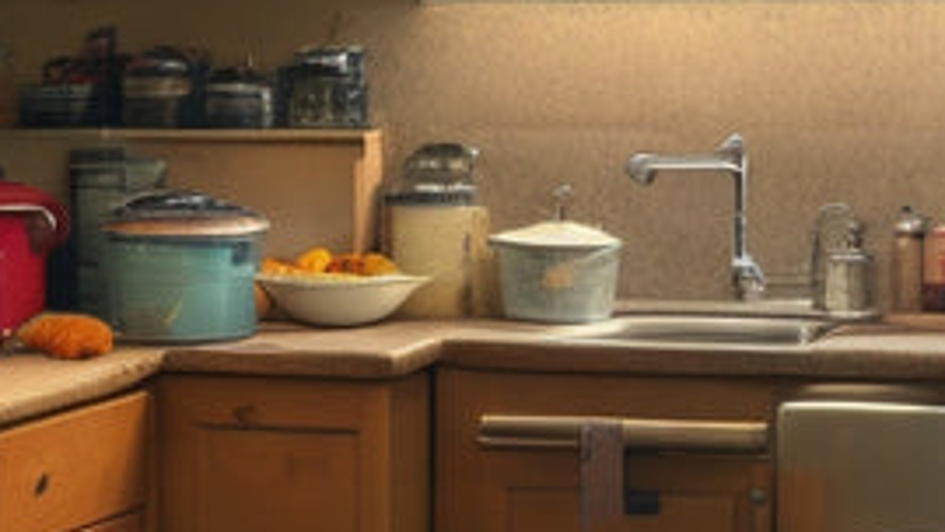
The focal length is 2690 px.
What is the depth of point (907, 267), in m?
4.82
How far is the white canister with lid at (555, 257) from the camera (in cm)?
485.9
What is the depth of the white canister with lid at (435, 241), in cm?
507.4
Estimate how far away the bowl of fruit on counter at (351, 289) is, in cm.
486.3
